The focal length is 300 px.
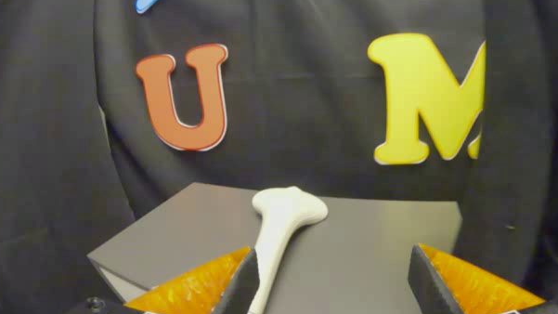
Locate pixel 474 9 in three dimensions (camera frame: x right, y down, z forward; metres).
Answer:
(0.378, -0.338, 0.431)

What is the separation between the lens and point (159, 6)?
64.8 cm

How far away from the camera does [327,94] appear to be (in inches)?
23.73

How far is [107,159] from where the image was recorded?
2.606 feet

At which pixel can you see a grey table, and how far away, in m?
(376, 242), 0.352 m

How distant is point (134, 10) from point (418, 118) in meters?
0.799

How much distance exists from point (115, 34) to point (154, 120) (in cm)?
31.3

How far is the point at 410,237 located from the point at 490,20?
31.0 centimetres

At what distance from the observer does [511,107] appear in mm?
141

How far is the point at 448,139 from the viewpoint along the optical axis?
0.528m

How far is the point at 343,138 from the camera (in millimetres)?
621

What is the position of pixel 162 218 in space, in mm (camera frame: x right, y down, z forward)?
(-199, 120, 468)

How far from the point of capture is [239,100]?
26.49 inches

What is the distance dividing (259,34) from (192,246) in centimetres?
50.0

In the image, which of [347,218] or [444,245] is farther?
[347,218]

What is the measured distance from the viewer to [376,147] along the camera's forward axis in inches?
23.60

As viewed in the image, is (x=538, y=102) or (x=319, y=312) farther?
(x=319, y=312)

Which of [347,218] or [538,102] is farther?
[347,218]

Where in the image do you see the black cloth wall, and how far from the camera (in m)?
[311, 10], 0.548 m
